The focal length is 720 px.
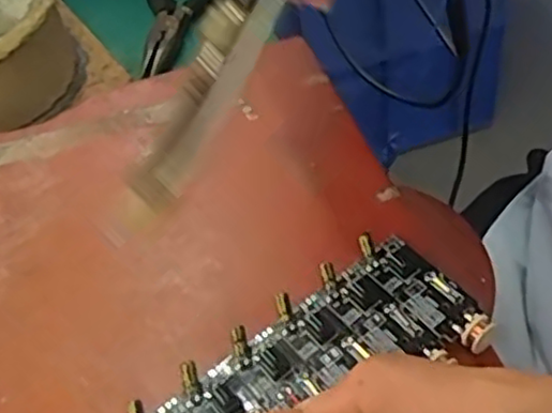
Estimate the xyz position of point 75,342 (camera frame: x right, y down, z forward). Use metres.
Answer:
(-0.057, 0.039, 0.213)

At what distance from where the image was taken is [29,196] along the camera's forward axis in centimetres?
25.3

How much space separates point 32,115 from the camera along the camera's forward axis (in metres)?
0.328

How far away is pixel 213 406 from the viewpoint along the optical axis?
0.193 meters

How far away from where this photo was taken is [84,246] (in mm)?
235

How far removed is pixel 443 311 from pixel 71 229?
0.122 metres

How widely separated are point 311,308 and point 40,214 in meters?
0.101

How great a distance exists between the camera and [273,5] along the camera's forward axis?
169mm

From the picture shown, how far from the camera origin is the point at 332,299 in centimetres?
20.9

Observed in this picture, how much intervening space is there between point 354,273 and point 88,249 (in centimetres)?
8.5

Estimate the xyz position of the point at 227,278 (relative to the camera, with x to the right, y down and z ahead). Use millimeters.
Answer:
(-15, 22, 225)

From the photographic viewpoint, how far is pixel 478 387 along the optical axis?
0.457ft

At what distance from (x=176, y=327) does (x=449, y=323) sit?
0.078 m

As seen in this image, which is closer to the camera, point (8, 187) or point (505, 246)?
point (8, 187)

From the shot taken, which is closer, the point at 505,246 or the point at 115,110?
the point at 115,110

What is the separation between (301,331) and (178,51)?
0.199m

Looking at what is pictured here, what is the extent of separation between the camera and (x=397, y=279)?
0.691ft

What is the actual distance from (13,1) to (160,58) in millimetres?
81

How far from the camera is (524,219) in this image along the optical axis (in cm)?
39.2

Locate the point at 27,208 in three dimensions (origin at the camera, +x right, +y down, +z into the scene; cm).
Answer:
(-8.5, 0.0, 25.0)
